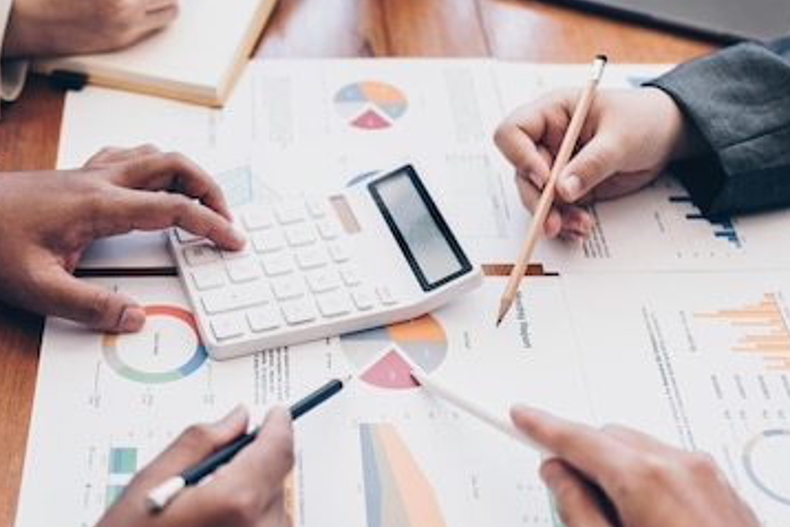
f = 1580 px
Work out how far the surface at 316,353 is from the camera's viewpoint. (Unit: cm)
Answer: It's about 94.4 cm away.
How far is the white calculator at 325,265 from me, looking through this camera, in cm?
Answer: Maybe 96.9 cm.
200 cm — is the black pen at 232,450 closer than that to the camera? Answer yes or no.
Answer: yes
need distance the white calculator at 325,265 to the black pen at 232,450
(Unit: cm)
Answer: I get 16.0 cm.
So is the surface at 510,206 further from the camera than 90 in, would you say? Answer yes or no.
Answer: no
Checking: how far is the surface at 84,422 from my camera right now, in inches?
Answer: Approximately 35.6 in.
